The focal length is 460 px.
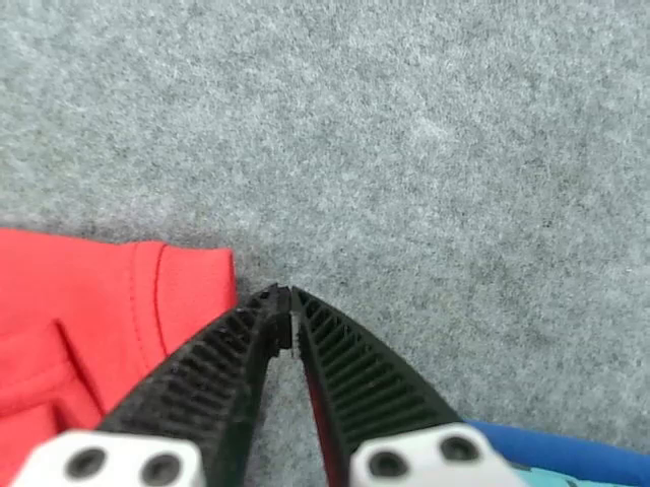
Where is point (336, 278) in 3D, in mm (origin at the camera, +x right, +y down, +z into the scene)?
(6, 14, 160)

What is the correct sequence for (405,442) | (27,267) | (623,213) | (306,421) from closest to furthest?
(405,442)
(27,267)
(306,421)
(623,213)

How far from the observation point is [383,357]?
4.02 inches

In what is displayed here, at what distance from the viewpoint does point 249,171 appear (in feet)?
0.516

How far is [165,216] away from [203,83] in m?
0.047

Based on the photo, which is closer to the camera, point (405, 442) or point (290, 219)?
point (405, 442)

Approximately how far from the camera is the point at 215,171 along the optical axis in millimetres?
155

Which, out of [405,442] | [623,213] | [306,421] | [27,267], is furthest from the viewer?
[623,213]

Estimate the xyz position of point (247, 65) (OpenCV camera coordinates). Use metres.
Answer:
(-0.025, -0.060, 0.160)

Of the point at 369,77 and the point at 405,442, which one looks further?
the point at 369,77

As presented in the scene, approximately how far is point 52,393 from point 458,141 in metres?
0.156

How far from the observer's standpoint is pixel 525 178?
17.5cm

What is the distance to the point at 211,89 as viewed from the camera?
157mm

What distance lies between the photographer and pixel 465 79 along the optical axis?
17.4cm

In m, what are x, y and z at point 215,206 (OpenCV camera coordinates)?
(-0.035, -0.011, 0.155)

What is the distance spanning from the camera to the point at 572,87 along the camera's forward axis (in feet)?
0.595

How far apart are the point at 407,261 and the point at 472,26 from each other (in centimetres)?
9.3

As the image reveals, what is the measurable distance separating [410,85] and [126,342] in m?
0.129

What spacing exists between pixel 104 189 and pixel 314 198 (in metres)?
0.069

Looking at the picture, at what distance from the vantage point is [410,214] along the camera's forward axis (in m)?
0.166

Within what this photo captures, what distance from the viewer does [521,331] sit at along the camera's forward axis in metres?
0.170

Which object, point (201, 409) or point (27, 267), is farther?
point (27, 267)

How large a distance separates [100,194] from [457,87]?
0.431 ft
